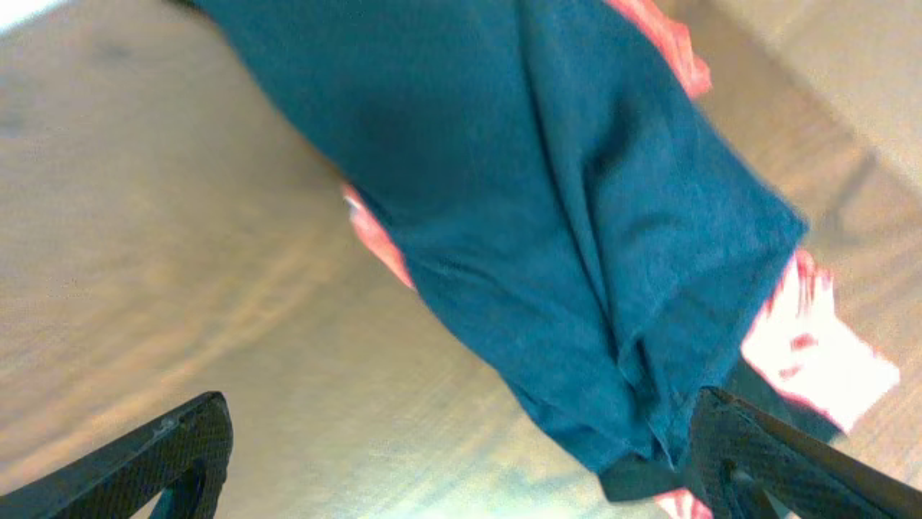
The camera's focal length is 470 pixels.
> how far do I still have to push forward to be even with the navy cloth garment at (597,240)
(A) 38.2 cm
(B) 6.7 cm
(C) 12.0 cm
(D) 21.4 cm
D
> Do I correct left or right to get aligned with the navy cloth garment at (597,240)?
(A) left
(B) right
B
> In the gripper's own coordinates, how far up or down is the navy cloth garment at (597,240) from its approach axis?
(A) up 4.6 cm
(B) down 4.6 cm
B
